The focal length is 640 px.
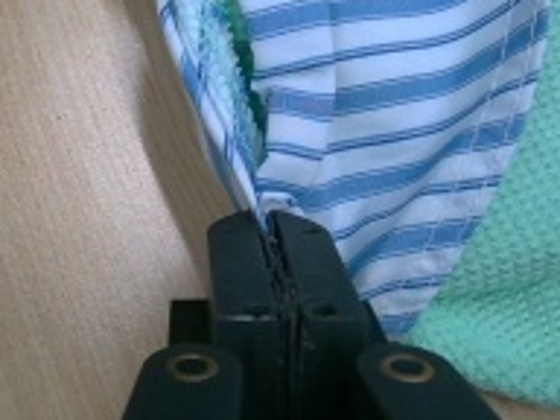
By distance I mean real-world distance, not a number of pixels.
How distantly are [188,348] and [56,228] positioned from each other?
51 millimetres

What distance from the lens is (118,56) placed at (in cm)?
12.4

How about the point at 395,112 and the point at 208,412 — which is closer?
the point at 208,412

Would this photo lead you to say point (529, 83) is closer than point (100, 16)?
Yes

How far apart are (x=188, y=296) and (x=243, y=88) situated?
0.131 ft

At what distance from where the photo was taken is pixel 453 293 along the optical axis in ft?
0.336

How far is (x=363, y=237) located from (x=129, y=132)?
50 millimetres

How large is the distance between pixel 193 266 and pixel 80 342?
25mm

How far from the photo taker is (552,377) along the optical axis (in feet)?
0.425

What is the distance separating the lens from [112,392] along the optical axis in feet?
0.354

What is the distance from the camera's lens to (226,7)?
3.89 inches

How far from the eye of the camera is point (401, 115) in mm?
102

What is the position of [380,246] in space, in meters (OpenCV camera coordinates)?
(0.015, 0.006, 0.100)

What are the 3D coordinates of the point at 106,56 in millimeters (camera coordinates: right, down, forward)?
(-35, -30, 124)

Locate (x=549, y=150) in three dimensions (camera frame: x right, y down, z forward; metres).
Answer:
(0.051, -0.011, 0.128)

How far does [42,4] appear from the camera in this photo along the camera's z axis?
0.402 feet

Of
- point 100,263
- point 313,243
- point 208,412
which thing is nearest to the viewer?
point 208,412

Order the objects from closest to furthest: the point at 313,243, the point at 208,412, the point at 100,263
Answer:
1. the point at 208,412
2. the point at 313,243
3. the point at 100,263

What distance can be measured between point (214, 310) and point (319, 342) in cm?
1.3

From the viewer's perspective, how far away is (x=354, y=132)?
0.101 meters

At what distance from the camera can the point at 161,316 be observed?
0.113 metres

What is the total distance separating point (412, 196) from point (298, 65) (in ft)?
0.088
